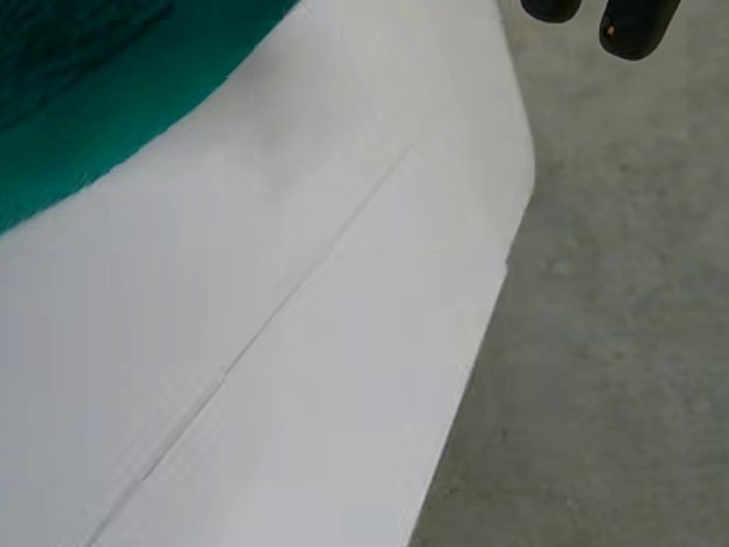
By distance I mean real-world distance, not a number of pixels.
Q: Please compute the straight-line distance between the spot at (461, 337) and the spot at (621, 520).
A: 53.5 centimeters
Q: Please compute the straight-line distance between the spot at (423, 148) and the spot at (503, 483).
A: 58.0 centimeters
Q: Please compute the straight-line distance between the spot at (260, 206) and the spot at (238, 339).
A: 4.4 centimeters
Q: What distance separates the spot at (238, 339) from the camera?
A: 21.8 centimeters
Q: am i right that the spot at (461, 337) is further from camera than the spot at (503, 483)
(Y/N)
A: N
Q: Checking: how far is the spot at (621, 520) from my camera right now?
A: 80.2 centimeters
